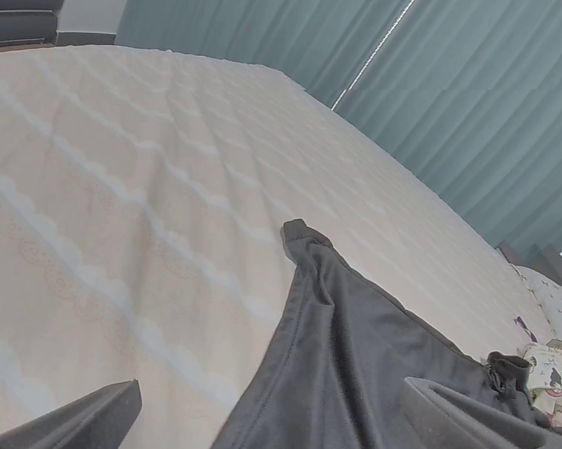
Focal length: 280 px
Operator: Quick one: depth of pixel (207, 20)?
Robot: 58.2 in.
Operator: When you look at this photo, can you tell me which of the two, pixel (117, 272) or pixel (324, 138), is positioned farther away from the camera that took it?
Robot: Pixel (324, 138).
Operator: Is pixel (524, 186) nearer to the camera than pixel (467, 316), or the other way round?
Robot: Pixel (467, 316).
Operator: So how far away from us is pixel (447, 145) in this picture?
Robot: 55.5 in.
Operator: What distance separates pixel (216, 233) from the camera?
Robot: 9.9 in.
